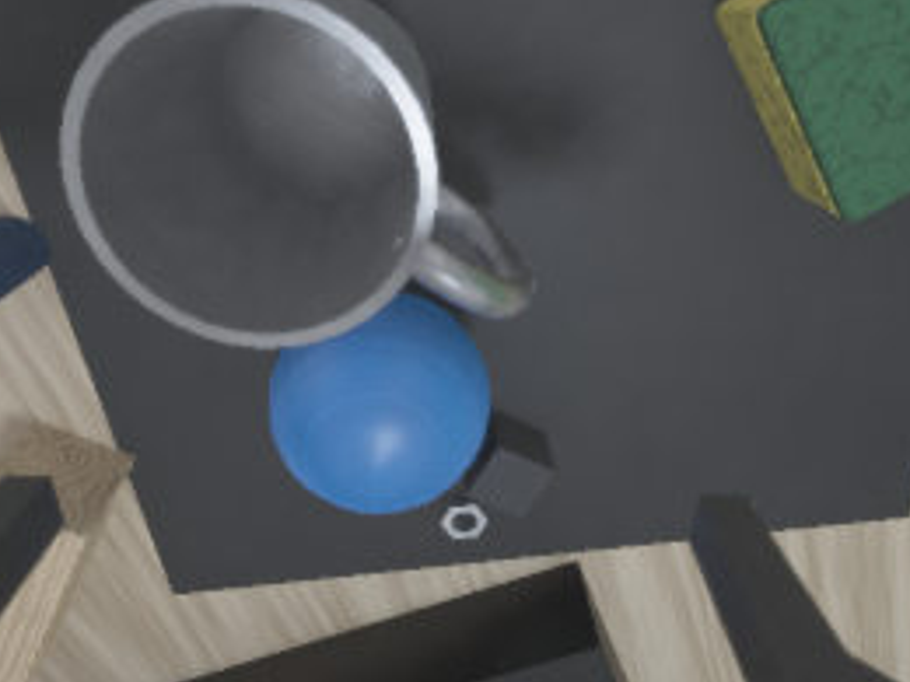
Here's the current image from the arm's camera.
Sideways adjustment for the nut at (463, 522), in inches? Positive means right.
+0.6
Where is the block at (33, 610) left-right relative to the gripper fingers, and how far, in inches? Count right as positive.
-5.2
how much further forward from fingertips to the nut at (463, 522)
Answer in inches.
5.0
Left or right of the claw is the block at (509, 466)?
right
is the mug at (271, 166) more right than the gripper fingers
no
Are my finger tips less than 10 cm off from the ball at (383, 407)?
yes
